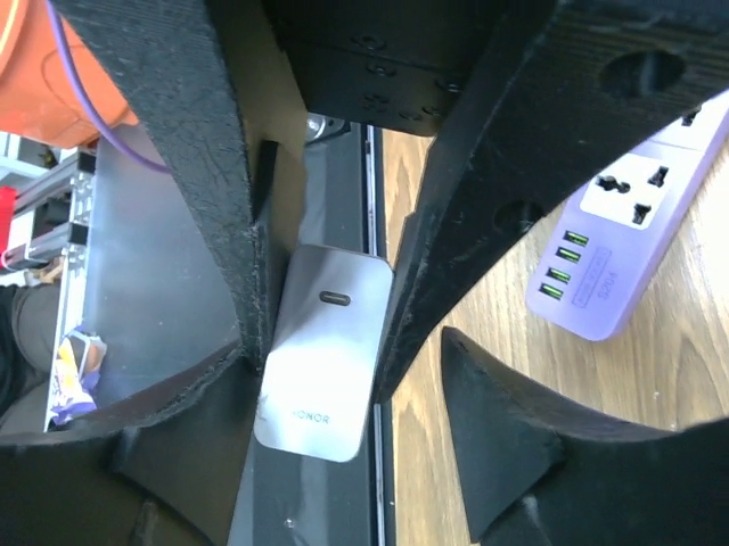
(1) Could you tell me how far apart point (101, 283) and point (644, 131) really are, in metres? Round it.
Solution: 0.72m
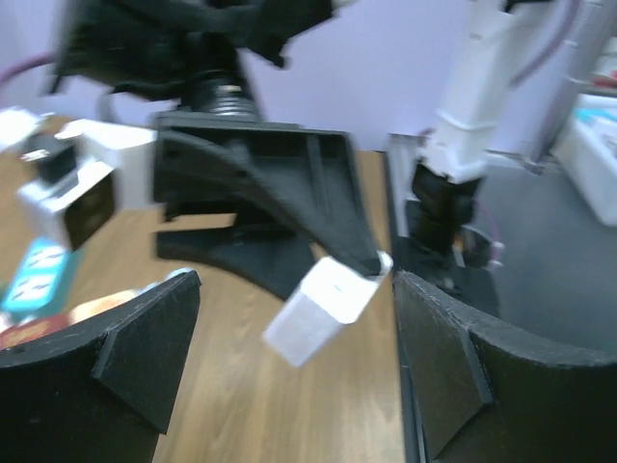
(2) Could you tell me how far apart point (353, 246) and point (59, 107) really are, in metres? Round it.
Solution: 0.88m
